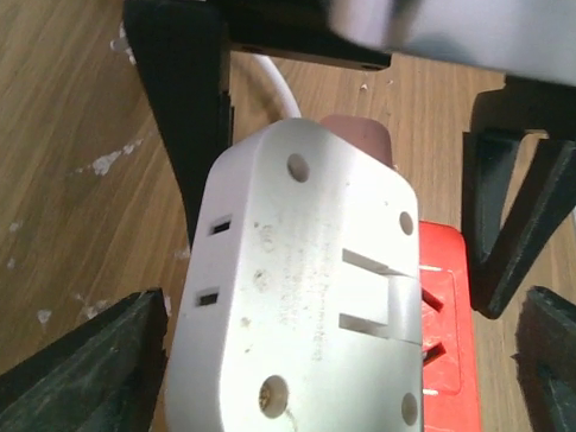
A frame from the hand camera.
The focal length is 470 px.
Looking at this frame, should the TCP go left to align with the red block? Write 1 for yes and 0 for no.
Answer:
0
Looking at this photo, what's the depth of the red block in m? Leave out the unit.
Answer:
0.114
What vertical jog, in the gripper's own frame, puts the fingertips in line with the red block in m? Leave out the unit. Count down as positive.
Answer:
+0.028
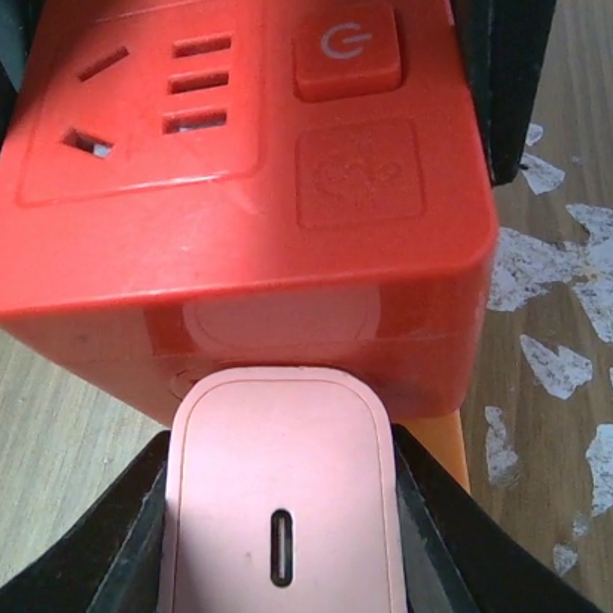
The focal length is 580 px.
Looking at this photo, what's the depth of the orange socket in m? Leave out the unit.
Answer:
0.064
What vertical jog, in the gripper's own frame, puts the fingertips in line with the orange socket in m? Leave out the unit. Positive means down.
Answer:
-0.052
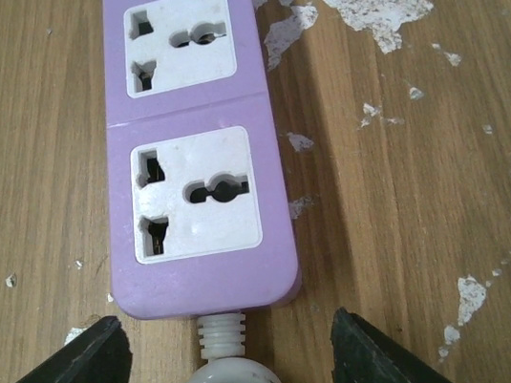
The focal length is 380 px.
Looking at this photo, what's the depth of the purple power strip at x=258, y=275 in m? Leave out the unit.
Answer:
0.090
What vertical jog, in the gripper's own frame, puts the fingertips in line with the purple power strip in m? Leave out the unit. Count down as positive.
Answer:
-0.018
